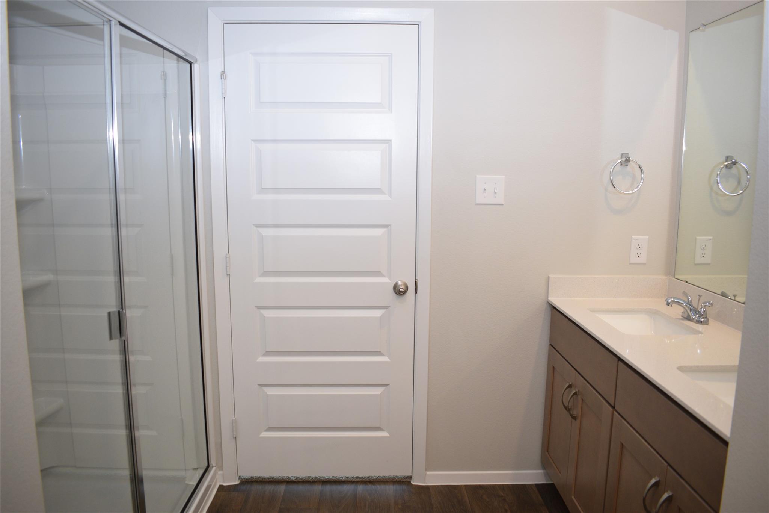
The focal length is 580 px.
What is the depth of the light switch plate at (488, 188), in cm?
251.1
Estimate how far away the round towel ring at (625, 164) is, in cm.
247.5
